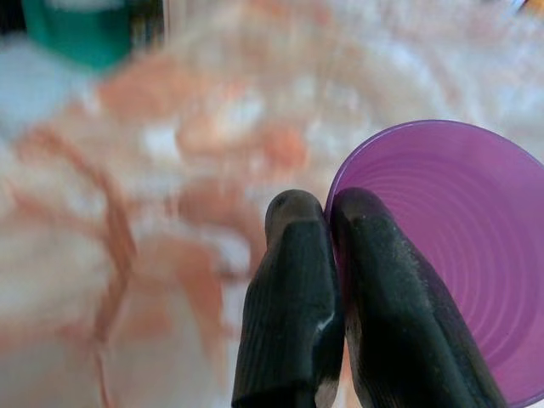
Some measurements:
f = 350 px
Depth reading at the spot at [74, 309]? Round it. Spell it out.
seventeen centimetres

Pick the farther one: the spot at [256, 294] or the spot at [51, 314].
the spot at [51, 314]

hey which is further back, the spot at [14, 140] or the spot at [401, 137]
the spot at [14, 140]

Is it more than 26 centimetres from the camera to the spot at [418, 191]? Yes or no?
no

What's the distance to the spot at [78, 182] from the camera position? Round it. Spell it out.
twenty-one centimetres

